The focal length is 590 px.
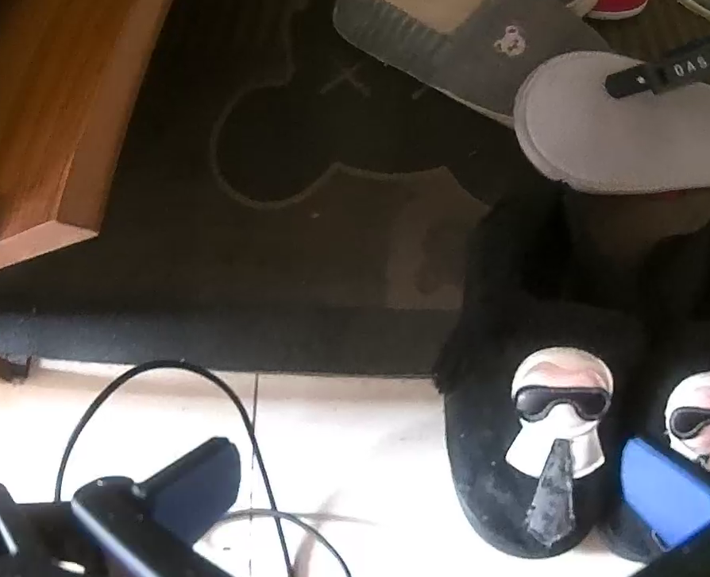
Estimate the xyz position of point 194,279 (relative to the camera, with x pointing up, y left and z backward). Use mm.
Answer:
(7, 115, -418)

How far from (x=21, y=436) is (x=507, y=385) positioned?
13.59 inches

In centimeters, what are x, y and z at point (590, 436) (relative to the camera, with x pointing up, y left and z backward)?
(-8.2, -12.8, -30.3)

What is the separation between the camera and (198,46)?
49.4cm

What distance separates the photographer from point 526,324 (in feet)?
1.023

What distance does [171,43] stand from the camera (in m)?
0.497

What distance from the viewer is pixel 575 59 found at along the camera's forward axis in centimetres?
38.7

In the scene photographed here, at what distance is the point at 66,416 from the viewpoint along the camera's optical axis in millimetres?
389

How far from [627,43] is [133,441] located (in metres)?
0.542

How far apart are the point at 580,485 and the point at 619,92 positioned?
10.39 inches

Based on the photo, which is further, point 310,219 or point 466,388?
point 310,219

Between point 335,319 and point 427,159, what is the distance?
0.469ft

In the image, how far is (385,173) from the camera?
0.443 metres

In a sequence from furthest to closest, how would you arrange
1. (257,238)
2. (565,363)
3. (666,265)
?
(257,238), (666,265), (565,363)

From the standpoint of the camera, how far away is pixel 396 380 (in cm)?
39.1

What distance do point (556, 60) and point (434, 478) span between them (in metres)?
0.302

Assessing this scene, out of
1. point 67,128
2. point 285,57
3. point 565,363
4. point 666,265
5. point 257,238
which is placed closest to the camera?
point 67,128

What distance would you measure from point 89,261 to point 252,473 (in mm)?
202

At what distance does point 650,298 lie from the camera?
1.115 ft

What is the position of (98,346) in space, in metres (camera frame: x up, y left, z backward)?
(-0.041, 0.187, -0.404)

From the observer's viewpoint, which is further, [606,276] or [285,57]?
[285,57]

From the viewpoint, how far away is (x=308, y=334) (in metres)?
0.403

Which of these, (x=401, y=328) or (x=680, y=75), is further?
(x=401, y=328)
